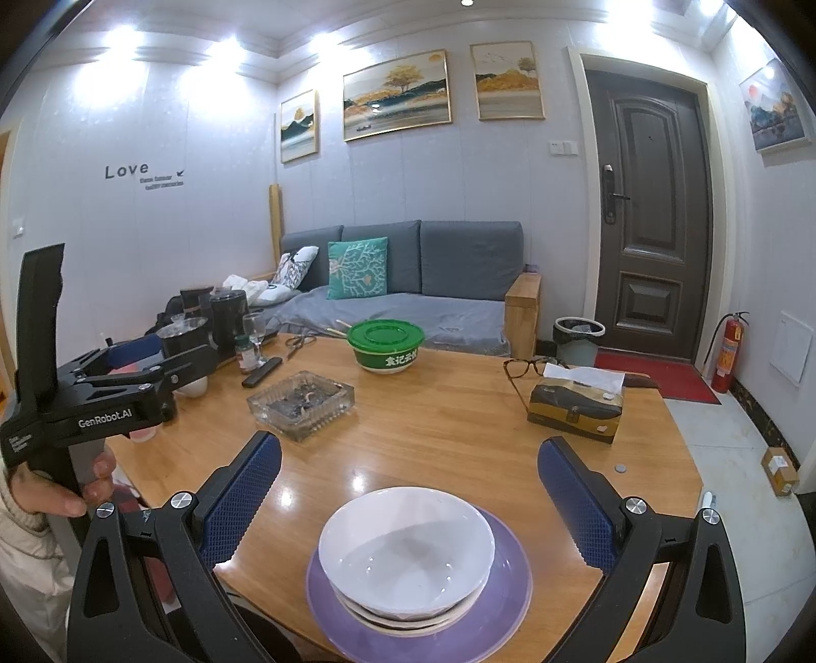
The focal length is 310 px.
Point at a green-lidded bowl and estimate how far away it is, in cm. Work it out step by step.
Position in the image: (386, 345)
Opposite edges: (351, 346), (419, 346)
Span in pixels = 419 − 351 = 68 px
True span ≈ 14.6 cm
Depth = focal length × true span / span in pixels = 310 × 14.6 / 68 = 66.6 cm
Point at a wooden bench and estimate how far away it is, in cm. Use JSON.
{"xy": [449, 424], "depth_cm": 50.1}
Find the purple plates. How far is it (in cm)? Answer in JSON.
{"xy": [503, 607], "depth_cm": 19.3}
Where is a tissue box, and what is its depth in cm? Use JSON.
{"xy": [577, 403], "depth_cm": 42.0}
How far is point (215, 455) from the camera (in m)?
0.42
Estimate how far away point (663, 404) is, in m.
0.47
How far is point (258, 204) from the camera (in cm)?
208.9
